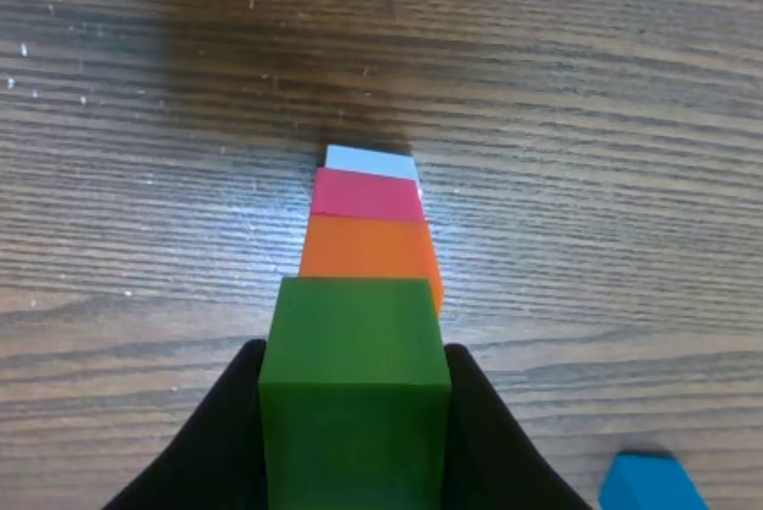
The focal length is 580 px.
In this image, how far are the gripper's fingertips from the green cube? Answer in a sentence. The green cube is 2.2cm away.
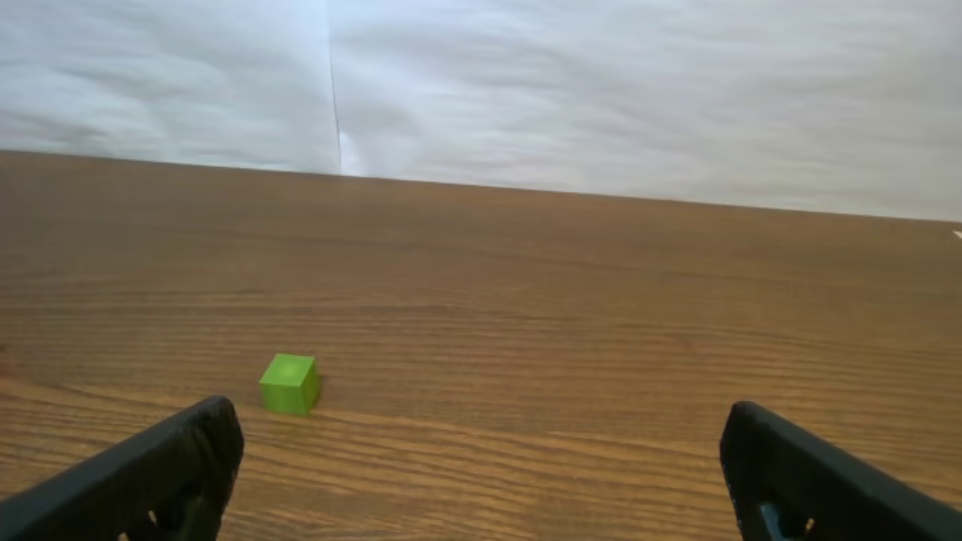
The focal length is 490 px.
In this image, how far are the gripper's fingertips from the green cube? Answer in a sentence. The green cube is 23.5cm away.
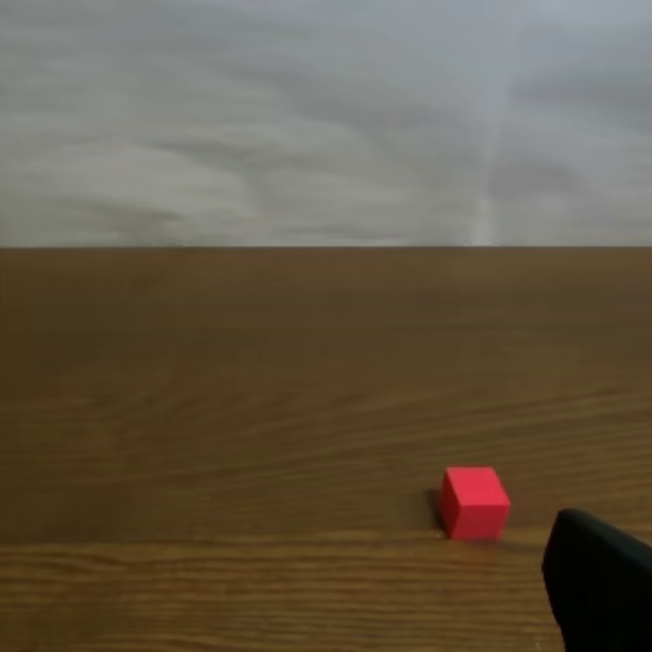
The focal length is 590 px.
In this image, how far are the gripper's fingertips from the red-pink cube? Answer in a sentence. The red-pink cube is 24.0cm away.
